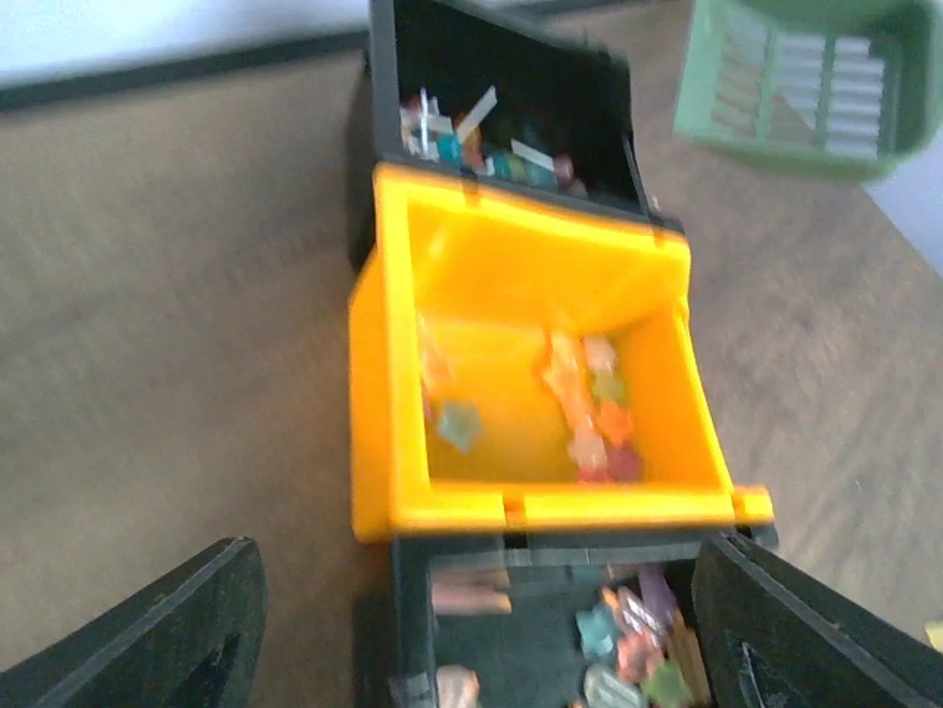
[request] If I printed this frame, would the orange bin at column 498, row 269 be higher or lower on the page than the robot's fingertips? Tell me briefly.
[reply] The orange bin at column 498, row 269 is higher in the frame.
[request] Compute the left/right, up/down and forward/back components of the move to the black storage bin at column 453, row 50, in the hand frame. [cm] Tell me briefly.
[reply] 1.3 centimetres left, 9.0 centimetres up and 25.1 centimetres forward, relative to the hand.
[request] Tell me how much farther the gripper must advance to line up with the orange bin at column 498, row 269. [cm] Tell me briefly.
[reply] 16.6 centimetres forward.
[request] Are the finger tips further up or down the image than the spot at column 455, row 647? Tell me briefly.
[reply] The finger tips are further up in the image.
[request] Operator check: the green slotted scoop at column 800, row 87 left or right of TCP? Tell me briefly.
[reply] Right!
